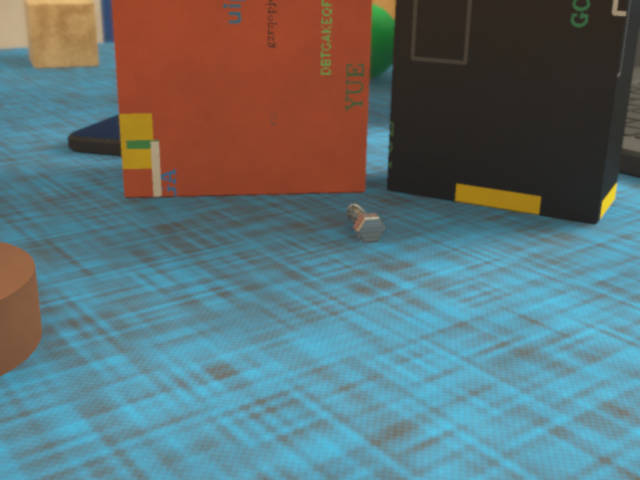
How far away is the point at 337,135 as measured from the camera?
1.108 feet

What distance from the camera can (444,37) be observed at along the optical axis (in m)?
0.320

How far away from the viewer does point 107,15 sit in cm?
302.6

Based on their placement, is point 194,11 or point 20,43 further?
point 20,43

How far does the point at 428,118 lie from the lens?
1.091 feet

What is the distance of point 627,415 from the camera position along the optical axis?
18.6 cm

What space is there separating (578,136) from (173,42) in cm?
15.7

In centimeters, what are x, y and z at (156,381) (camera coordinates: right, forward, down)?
(-3.9, 19.7, 3.4)

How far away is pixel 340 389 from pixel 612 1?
0.179 meters

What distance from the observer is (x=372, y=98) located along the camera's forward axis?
1.839ft

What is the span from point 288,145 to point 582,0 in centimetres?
12.4

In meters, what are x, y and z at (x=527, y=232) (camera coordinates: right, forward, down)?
(0.077, 0.304, -0.003)

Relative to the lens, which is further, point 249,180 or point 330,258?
point 249,180

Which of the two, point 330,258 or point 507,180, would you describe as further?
point 507,180

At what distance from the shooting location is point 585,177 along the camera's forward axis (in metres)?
0.309

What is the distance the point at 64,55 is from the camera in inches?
26.17

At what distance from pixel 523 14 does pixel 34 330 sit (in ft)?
0.670

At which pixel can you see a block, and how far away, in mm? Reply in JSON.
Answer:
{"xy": [61, 33], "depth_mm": 658}
